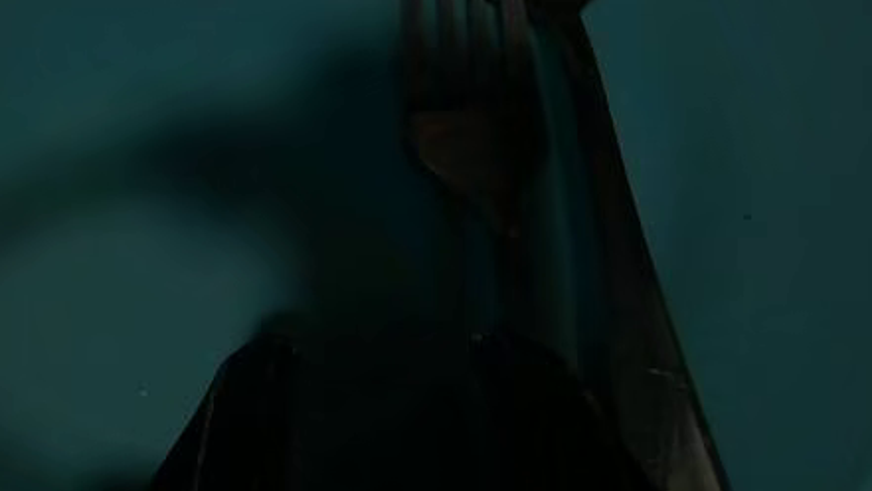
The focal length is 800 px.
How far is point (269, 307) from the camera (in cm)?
12.0
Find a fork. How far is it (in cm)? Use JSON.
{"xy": [471, 86], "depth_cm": 13.1}
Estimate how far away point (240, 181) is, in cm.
12.9
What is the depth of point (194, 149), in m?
0.133
